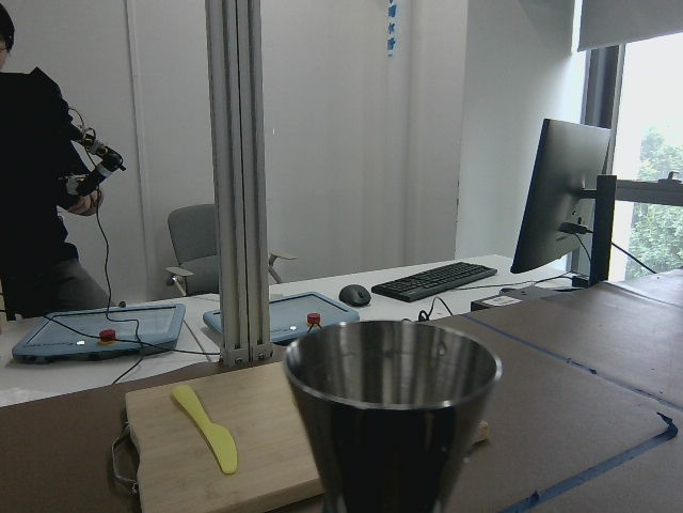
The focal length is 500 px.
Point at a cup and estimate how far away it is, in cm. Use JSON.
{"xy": [390, 394], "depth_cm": 17.0}
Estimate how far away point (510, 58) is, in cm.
244.7
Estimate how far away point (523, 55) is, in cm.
249.0
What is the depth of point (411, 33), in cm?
254.1
